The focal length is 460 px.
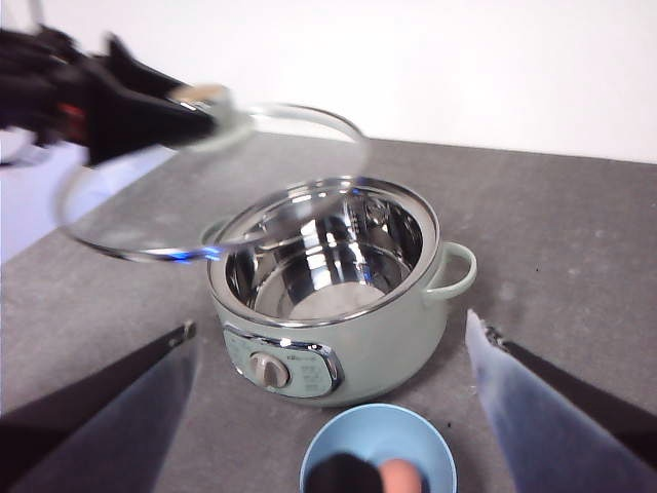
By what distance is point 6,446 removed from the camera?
62 millimetres

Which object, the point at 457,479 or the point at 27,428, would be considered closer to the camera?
the point at 27,428

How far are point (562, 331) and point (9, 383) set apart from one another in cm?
64.4

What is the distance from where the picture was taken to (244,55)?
94.2 cm

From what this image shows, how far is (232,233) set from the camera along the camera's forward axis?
49.4 cm

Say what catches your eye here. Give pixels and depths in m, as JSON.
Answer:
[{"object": "egg", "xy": [399, 478], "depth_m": 0.368}]

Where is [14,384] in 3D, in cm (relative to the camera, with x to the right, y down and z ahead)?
(-39.0, 16.9, 56.1)

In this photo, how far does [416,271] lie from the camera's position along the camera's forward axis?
1.334 ft

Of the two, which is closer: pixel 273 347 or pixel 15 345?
pixel 273 347

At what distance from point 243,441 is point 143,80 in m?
0.336

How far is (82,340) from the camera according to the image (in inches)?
23.68

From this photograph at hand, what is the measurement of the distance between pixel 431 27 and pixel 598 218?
385 mm

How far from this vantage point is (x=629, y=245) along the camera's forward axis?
0.568m

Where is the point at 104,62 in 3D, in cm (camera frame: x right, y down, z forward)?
(-15.9, -12.5, 31.9)

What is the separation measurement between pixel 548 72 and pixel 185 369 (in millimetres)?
732

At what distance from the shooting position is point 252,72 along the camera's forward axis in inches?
37.87

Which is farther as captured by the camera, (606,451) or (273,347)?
(273,347)

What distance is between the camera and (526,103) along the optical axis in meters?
0.735
